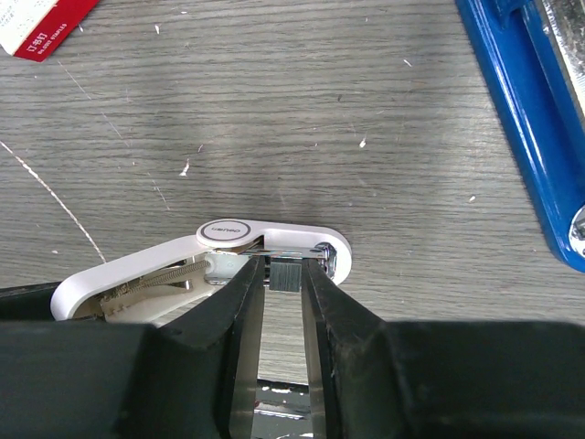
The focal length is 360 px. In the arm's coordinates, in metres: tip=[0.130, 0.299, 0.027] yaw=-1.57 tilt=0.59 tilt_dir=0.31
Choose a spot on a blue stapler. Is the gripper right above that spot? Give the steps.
Blue stapler: at (528, 41)
Where the gripper would land: (282, 266)
Gap right in the image ≈ 0.081 m
Gap up in the image ≈ 0.084 m
Image right, in the arm's axes = (cos(yaw), sin(yaw)) = (cos(-1.57), sin(-1.57)) = (0.001, -1.000)
Image up, in the arm's axes = (-sin(yaw), cos(yaw)) = (1.000, 0.001)
Move = gap right × image right + gap up × image up = 0.081 × (0.001, -1.000) + 0.084 × (1.000, 0.001) = (0.084, -0.081) m
Target = tip + move = (0.130, 0.299) + (0.084, -0.081) = (0.214, 0.218) m
Distance to move = √(0.084² + (-0.081)²) = 0.117 m
Lined up (within 0.02 m)? 0.117 ≥ 0.02, so no
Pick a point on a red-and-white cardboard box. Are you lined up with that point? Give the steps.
Red-and-white cardboard box: at (35, 26)
Where the gripper would land: (282, 266)
Gap right in the image ≈ -0.095 m
Gap up in the image ≈ 0.093 m
Image right, in the arm's axes = (cos(yaw), sin(yaw)) = (cos(-1.57), sin(-1.57)) = (0.001, -1.000)
Image up, in the arm's axes = (-sin(yaw), cos(yaw)) = (1.000, 0.001)
Move = gap right × image right + gap up × image up = -0.095 × (0.001, -1.000) + 0.093 × (1.000, 0.001) = (0.093, 0.095) m
Target = tip + move = (0.130, 0.299) + (0.093, 0.095) = (0.223, 0.394) m
Distance to move = √(0.093² + 0.095²) = 0.133 m
Lined up (within 0.02 m)? 0.133 ≥ 0.02, so no
